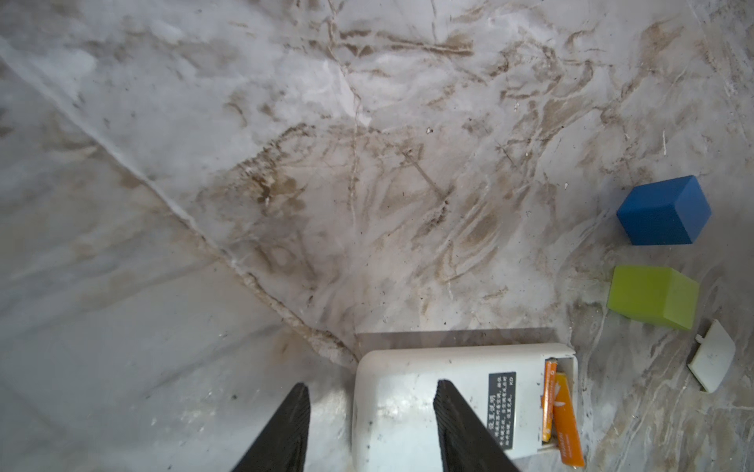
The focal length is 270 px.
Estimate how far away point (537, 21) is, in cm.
17.0
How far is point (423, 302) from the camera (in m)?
0.14
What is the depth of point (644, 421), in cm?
19.6
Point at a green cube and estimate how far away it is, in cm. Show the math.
Location: (653, 294)
Edge pixels: (649, 322), (658, 267)
Size in the image = √((658 - 649)² + (322 - 267)²) = 56 px
True size ≈ 3.3 cm
Depth = focal length · true size / size in the image = 270 · 3.3 / 56 = 15.9 cm
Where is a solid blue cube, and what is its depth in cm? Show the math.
Location: (663, 212)
Edge pixels: (658, 182), (670, 244)
Size in the image = √((670 - 658)² + (244 - 182)²) = 63 px
True size ≈ 3.9 cm
Depth = focal length · true size / size in the image = 270 · 3.9 / 63 = 16.7 cm
